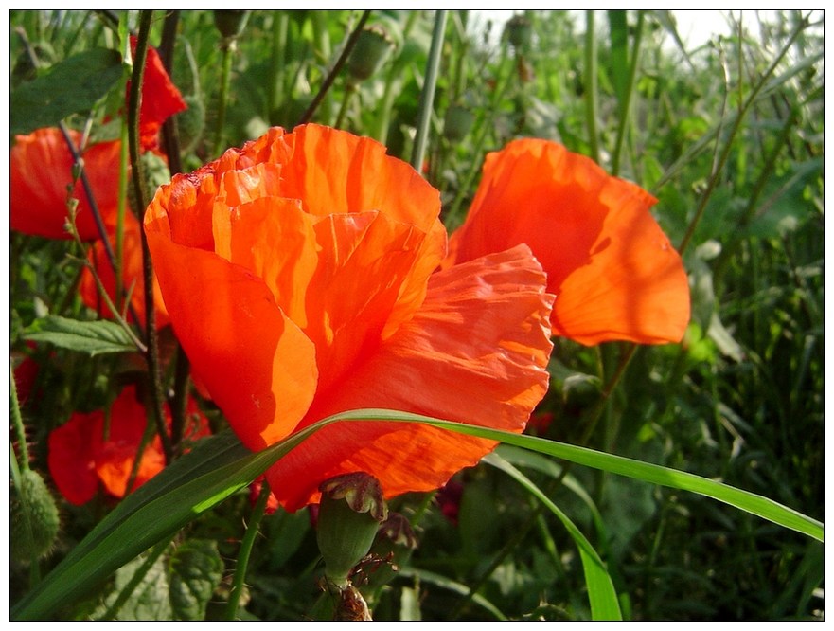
1. What's the real length of the green seed pod at 348,522, longest dimension? Use a full sentence.
The span of the green seed pod at 348,522 along its longest direction is 19 mm.
2. how wide would u say the green seed pod at 348,522 is
Use a full sentence.
The width across the green seed pod at 348,522 works out to 10 mm.
3. i need the depth for the green grass blade at 623,470
Use a full sentence.
The green grass blade at 623,470 is at a depth of 209 mm.
4. teleop here, will the orange poppy flower at 344,310 fit between the pads at 100 mm open? (Y/N)
Y
5. I need to know which is nearer the camera, the flower stem at 143,204 or the orange poppy flower at 344,310. Use a full sentence.
Between the flower stem at 143,204 and the orange poppy flower at 344,310, the lens is nearest to the orange poppy flower.
